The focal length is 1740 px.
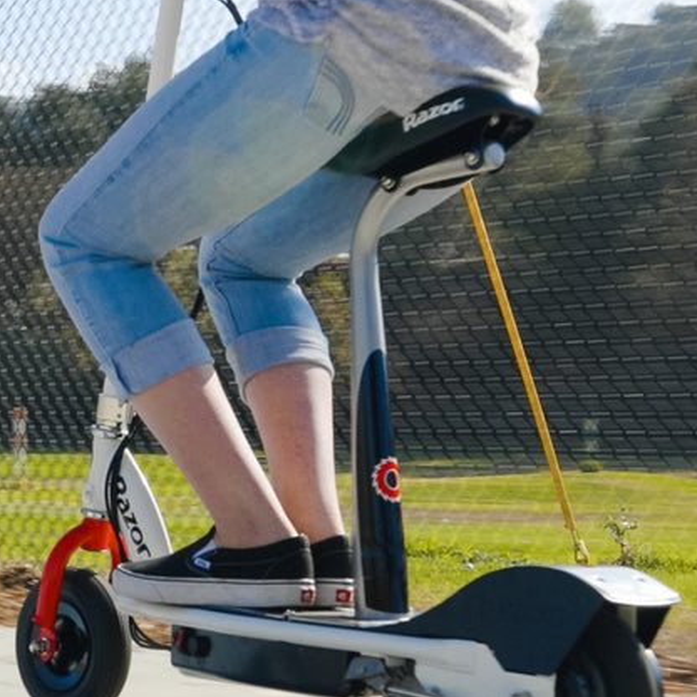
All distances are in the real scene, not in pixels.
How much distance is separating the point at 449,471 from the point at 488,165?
219cm

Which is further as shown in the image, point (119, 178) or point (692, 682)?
point (692, 682)

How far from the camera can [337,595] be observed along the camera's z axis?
2.61 metres

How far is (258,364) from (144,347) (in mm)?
235

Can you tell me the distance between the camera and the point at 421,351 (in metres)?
4.47

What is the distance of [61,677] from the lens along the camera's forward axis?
3.01 metres

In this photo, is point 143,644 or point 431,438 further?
point 431,438

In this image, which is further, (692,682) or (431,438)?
(431,438)

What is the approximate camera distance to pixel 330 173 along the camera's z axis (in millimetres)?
2722

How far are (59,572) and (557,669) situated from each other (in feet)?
3.47

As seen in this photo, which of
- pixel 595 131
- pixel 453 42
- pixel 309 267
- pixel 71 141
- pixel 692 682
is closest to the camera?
pixel 453 42

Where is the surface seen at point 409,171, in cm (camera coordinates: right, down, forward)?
(9, -25, 247)

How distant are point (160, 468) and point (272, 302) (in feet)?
8.06

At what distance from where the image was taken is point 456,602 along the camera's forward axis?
236cm

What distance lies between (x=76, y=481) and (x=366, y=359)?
303 centimetres

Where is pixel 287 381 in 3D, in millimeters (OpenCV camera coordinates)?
(-95, 50, 2728)

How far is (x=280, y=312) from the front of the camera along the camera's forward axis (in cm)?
278

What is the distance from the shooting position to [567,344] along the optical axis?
13.7ft

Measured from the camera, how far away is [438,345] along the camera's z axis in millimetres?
4440

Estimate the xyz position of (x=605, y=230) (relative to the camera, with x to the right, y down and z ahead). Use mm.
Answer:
(611, -281, 4116)

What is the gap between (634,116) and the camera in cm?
406

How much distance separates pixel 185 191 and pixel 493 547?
3.29 metres

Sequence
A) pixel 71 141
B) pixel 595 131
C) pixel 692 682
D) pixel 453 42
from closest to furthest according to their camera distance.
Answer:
pixel 453 42, pixel 692 682, pixel 595 131, pixel 71 141
